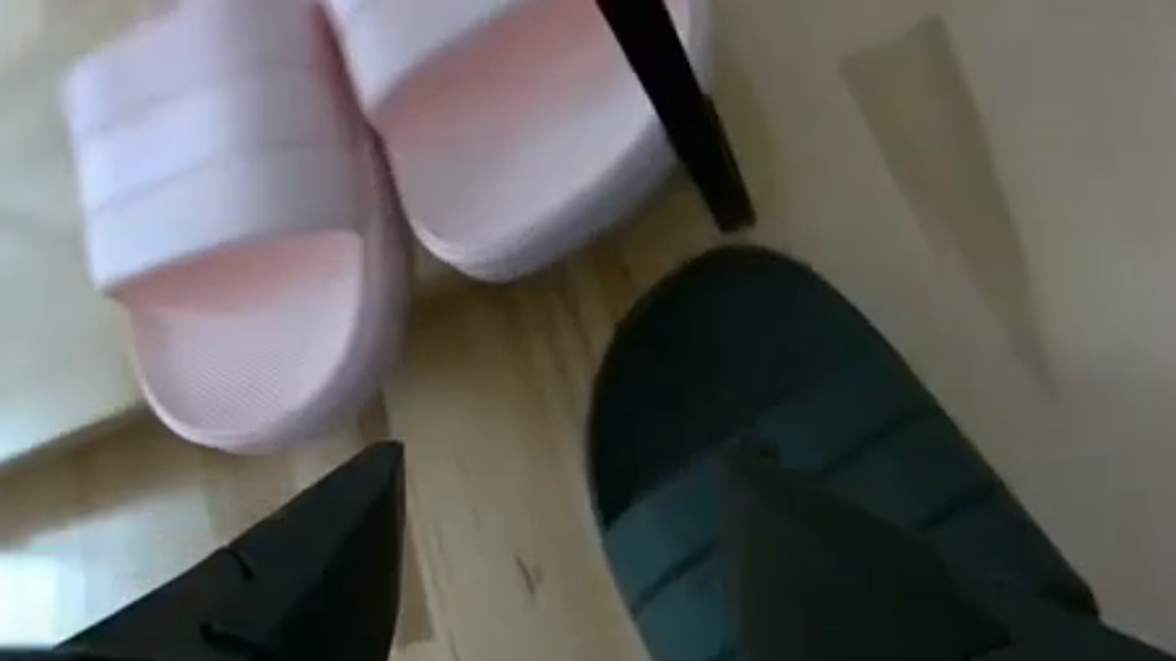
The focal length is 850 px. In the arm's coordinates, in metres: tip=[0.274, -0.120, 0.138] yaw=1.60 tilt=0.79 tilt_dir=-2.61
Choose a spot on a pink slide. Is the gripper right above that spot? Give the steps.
Pink slide: pixel (243, 230)
Spot straight below the gripper: (771, 558)
Offset right in the picture ≈ -0.115 m
Offset up in the picture ≈ 0.085 m
Picture right, in the arm's axes = (cos(yaw), sin(yaw)) = (cos(1.60), sin(1.60)) = (-0.029, 1.000)
Picture up, in the arm's axes = (-sin(yaw), cos(yaw)) = (-1.000, -0.029)
Move = offset right × picture right + offset up × picture up = -0.115 × (-0.029, 1.000) + 0.085 × (-1.000, -0.029) = (-0.082, -0.117) m
Target = tip + move = (0.274, -0.120) + (-0.082, -0.117) = (0.192, -0.237) m
Distance to move = √((-0.082)² + (-0.117)²) = 0.143 m
Lined up (within 0.02 m)? 0.143 ≥ 0.02, so no
